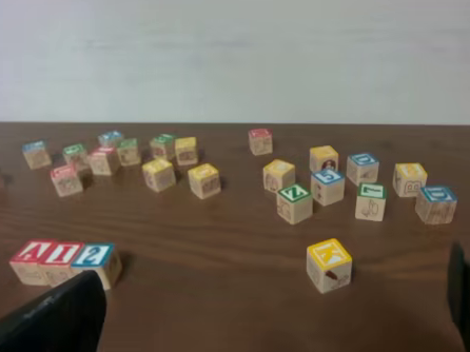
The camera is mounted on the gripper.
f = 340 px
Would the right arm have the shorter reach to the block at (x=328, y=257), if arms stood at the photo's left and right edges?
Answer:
yes
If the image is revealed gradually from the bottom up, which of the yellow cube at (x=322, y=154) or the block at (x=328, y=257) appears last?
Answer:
the yellow cube
